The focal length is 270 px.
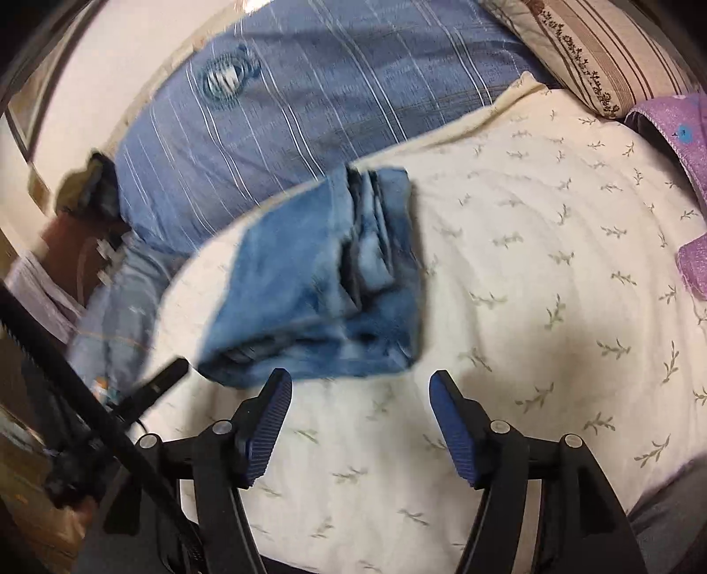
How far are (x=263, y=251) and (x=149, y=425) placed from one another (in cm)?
31.4

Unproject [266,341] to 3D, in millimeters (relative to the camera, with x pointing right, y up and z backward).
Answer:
(-68, -30, -194)

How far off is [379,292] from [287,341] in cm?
7.6

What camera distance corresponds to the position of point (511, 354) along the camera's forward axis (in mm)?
149

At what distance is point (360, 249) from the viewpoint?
0.573ft

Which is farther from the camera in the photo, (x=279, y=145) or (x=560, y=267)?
(x=279, y=145)

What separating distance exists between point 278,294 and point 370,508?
0.156 meters

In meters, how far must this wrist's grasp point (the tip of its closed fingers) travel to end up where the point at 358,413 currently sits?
0.064

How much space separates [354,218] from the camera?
0.627 ft

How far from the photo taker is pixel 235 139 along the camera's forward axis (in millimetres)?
421

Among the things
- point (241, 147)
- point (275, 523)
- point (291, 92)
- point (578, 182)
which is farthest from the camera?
point (241, 147)

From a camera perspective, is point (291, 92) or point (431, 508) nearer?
point (431, 508)

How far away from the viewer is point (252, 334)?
0.608 feet

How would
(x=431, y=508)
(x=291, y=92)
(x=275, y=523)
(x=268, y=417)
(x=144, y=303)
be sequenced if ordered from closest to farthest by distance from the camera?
(x=268, y=417) < (x=431, y=508) < (x=275, y=523) < (x=291, y=92) < (x=144, y=303)

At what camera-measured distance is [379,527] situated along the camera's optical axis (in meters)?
0.126

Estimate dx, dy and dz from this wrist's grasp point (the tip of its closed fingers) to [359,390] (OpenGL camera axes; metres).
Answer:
(0.000, -0.028, -0.058)

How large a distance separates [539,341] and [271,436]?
0.158 meters

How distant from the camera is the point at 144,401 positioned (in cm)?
14.3

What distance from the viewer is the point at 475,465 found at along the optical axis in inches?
2.44

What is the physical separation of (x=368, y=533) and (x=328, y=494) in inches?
1.57

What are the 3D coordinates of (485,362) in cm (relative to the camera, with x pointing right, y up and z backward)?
(8.0, -3.9, -15.5)

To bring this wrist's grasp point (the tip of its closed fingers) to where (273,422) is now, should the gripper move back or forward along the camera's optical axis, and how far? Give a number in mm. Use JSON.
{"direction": "back", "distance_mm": 38}

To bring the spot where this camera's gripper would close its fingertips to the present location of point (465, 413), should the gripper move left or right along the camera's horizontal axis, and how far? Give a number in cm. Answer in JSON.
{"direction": "right", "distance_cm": 3.6}

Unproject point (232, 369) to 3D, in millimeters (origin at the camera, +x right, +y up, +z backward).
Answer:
(-111, -61, -219)

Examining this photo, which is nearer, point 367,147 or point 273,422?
point 273,422

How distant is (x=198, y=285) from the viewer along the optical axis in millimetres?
429

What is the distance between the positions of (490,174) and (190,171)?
0.575m
